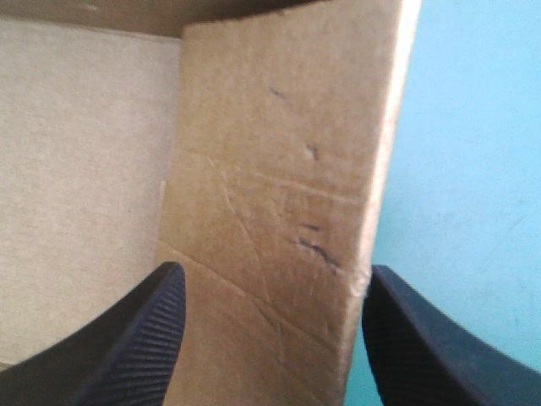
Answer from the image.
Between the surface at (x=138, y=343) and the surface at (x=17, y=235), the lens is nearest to the surface at (x=138, y=343).
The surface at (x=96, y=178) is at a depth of 20.8 centimeters.
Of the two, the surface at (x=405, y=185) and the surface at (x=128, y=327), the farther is the surface at (x=405, y=185).
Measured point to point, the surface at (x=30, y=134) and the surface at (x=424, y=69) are 19.0 centimeters apart.
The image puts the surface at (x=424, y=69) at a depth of 18.6 centimeters.
